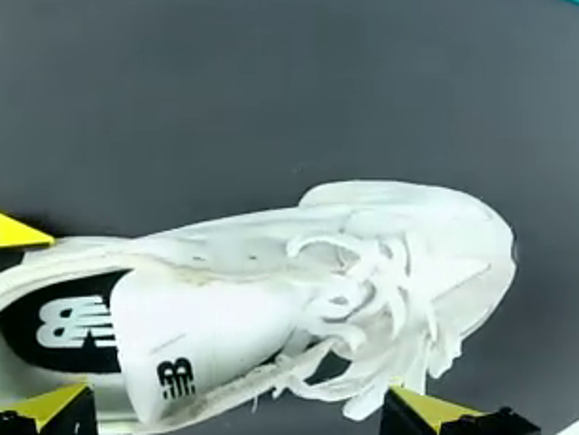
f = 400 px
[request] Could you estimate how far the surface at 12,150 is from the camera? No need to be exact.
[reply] I'd estimate 8 in.
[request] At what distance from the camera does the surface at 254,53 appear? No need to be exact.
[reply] It's about 9 in away.
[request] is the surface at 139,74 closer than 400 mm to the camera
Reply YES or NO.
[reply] YES
